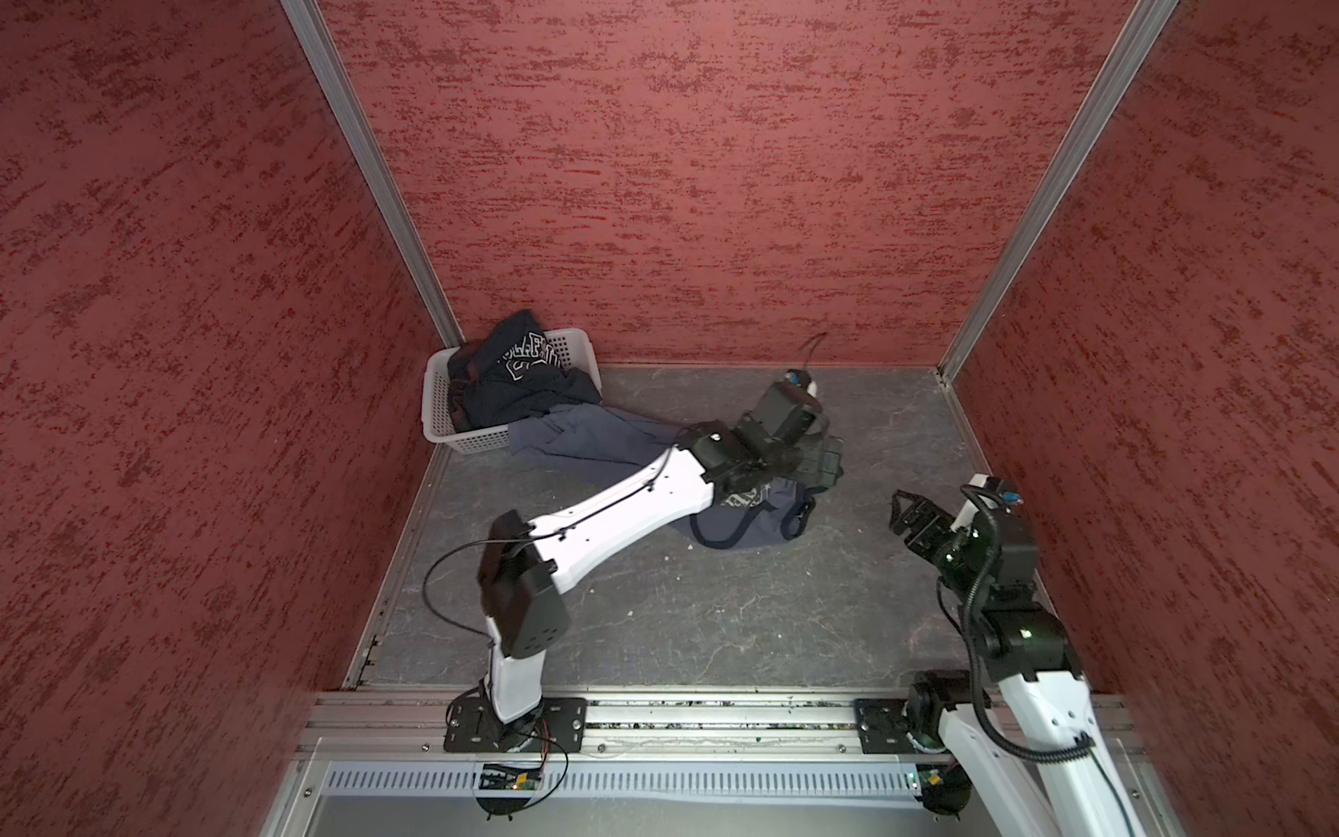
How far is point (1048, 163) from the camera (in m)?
0.902
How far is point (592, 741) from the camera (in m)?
0.742
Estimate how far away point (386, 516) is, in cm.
95.6
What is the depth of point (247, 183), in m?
0.647
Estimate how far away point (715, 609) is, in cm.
86.9
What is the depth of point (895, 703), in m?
0.769
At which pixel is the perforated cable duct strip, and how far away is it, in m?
(342, 780), 0.708 m
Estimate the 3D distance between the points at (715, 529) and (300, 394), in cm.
70.3
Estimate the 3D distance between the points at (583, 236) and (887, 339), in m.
0.741
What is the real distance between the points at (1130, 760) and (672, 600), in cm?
70.9
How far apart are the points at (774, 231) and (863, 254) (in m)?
0.196
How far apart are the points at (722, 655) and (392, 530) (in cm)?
66.3
